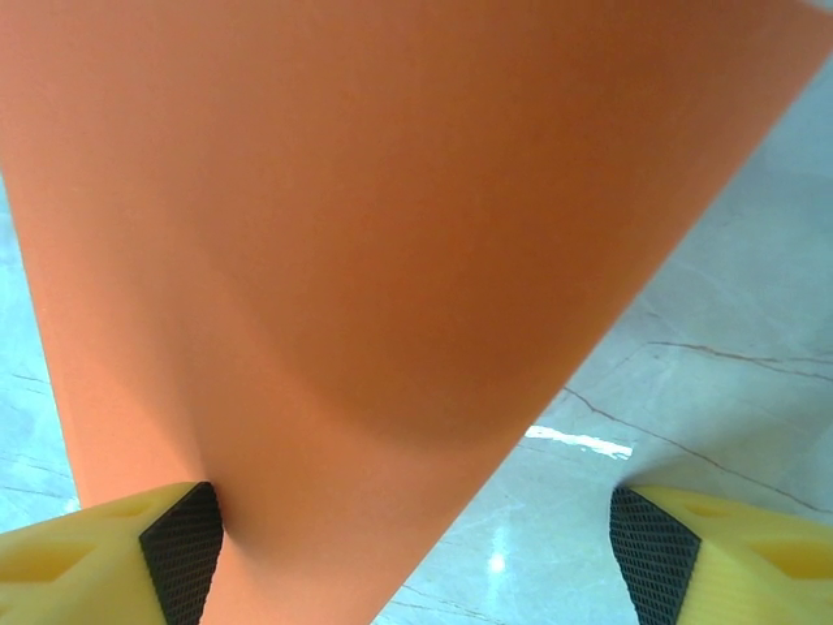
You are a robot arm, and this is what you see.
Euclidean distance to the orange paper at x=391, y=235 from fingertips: 0.05 meters.
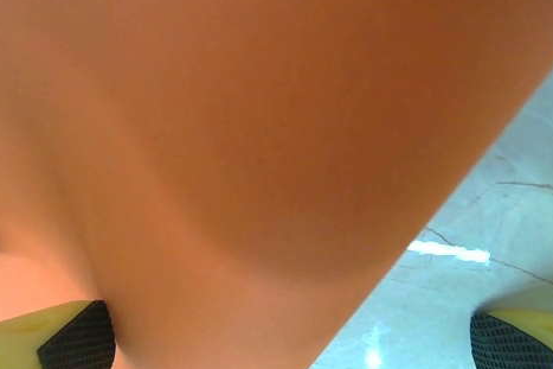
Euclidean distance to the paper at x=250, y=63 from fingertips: 0.06 meters.
